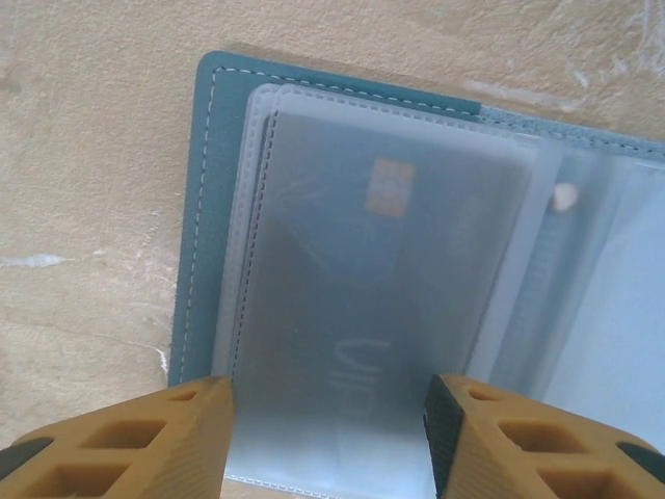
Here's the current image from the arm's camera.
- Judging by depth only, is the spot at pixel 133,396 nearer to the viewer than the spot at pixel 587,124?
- nope
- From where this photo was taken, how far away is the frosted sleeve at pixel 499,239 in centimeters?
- Estimated at 9.0 cm.
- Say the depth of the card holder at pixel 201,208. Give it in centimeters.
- About 9.2 cm.
